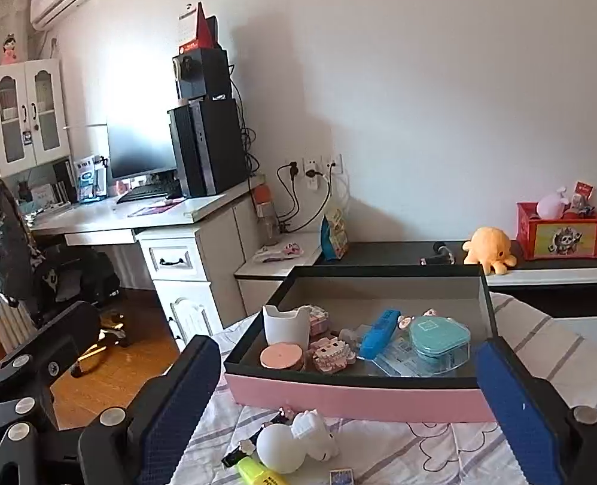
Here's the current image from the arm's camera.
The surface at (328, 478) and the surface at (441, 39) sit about 144.5cm from each other.
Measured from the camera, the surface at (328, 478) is 27.3cm away.
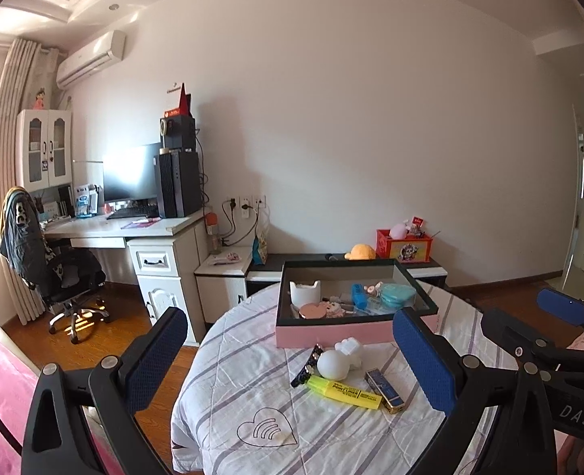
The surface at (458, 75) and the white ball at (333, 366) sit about 206.6cm from each other.
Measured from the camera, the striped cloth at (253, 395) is 27.9cm away.
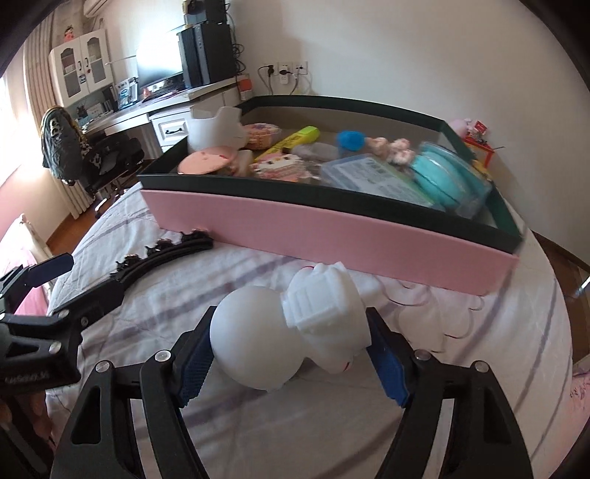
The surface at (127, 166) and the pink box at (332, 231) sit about 177.6cm from each other.
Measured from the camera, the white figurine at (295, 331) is 8.1cm away.
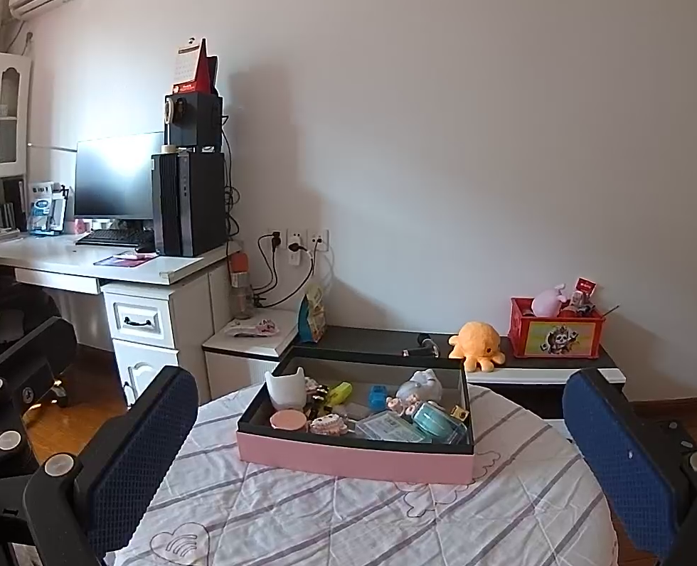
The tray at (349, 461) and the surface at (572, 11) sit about 173.9cm from each other.
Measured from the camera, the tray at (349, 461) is 48.2cm away.
